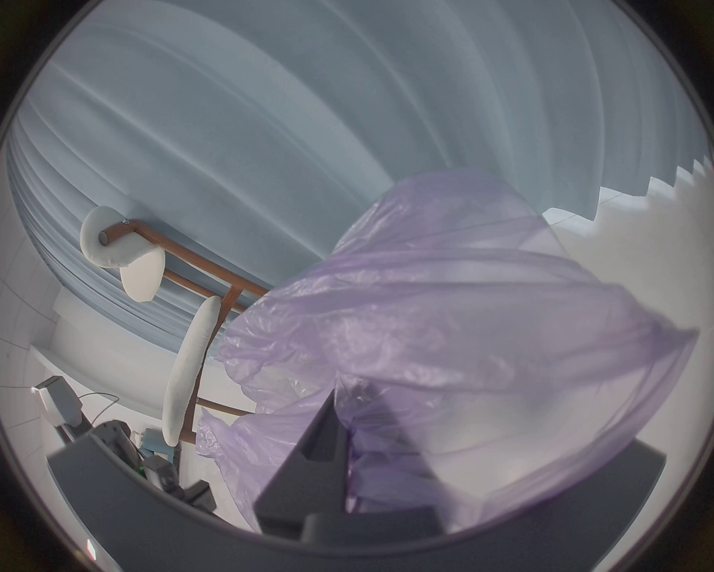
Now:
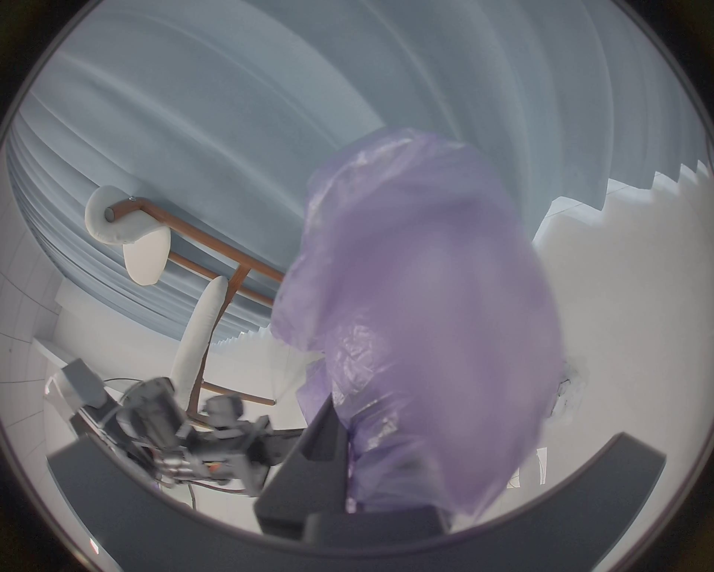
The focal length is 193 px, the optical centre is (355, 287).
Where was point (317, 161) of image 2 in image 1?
[304, 184]
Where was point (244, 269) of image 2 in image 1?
[236, 290]
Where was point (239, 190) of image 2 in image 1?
[230, 212]
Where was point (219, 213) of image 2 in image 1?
[211, 234]
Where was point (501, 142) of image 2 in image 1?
[488, 158]
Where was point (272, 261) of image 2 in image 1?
[265, 280]
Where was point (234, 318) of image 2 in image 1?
[230, 334]
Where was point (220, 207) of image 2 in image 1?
[212, 229]
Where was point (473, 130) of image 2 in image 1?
[460, 147]
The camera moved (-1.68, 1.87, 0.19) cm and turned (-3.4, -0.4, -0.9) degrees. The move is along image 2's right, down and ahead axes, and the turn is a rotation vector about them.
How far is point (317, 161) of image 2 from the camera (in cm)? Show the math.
Same point in image 1: (304, 184)
Lens distortion: too large to triangulate
Depth ≈ 29.4 cm
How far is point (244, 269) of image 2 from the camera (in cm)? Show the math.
Same point in image 1: (236, 290)
Lens distortion: too large to triangulate
Depth ≈ 42.9 cm
